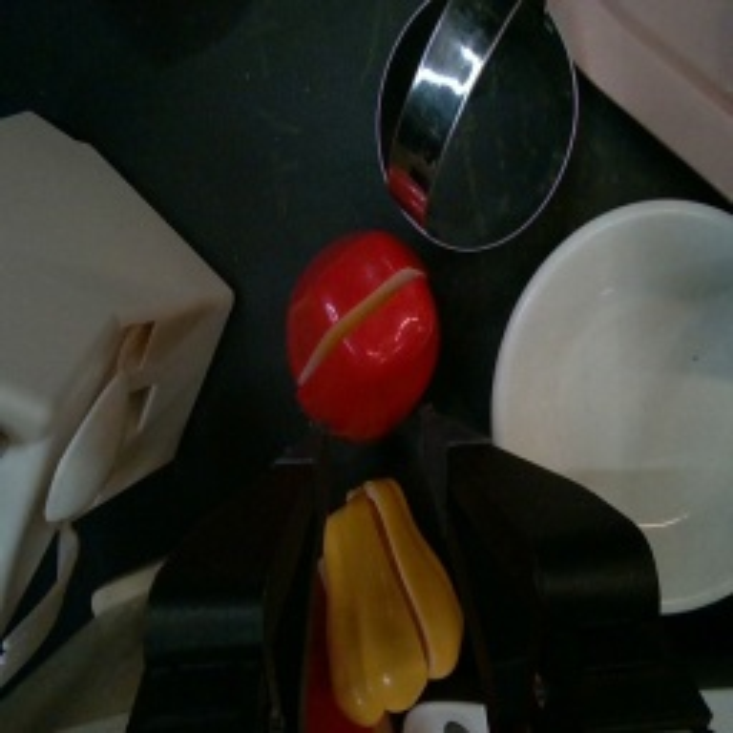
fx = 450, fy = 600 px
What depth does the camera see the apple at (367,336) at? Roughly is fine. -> 5 in
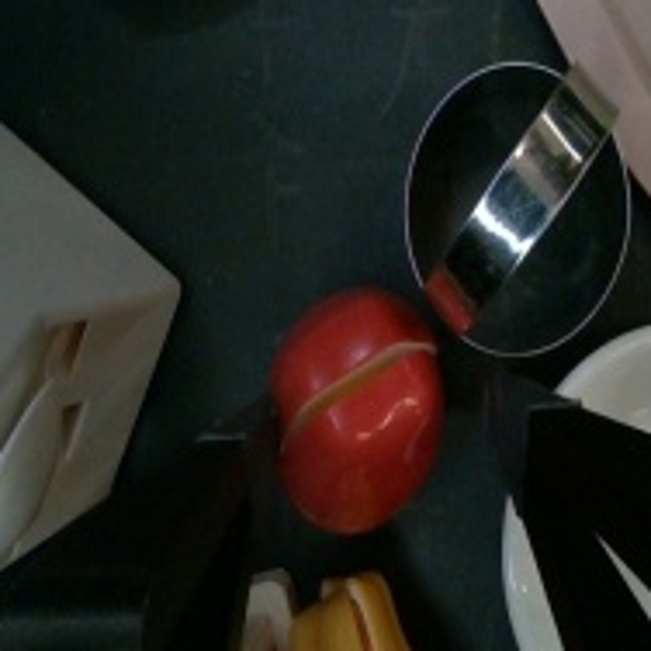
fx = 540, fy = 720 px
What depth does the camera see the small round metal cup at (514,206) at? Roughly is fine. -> 4 in
